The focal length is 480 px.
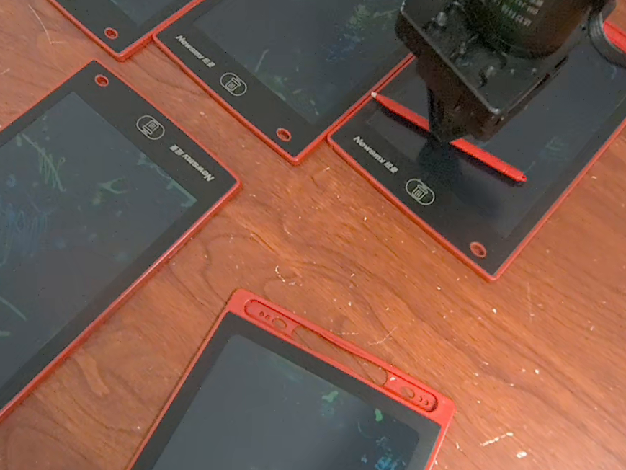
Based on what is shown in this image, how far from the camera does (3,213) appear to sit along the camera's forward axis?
1.064 ft

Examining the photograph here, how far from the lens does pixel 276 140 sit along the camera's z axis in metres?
0.331

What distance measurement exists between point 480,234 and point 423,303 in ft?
0.183

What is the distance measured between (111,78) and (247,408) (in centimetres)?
23.2

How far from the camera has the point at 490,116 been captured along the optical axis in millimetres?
225

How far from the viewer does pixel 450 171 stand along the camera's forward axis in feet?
1.025

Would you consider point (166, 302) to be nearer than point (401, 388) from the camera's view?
No

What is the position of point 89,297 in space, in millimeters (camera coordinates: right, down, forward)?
(-126, 36, 295)

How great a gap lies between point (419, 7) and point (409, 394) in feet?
0.599

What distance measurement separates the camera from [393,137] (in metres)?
0.326

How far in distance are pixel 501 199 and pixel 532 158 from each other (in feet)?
0.123

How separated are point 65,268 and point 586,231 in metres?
0.317

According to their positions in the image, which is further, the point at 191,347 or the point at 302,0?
the point at 302,0

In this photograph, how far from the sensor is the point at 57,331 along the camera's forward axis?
0.288 m

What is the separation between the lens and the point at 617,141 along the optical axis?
0.315 meters

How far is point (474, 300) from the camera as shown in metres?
0.277

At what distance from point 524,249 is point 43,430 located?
289 millimetres

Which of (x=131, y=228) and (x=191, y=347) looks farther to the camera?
(x=131, y=228)

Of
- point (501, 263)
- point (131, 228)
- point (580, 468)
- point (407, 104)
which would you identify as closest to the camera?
point (580, 468)

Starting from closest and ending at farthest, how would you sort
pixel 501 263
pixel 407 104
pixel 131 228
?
pixel 501 263 → pixel 131 228 → pixel 407 104

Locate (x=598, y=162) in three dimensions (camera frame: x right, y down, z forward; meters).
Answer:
(0.192, -0.045, 0.310)

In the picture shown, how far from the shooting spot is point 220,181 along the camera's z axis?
32.1 cm

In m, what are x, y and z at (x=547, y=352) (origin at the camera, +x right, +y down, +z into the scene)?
(0.136, 0.064, 0.260)
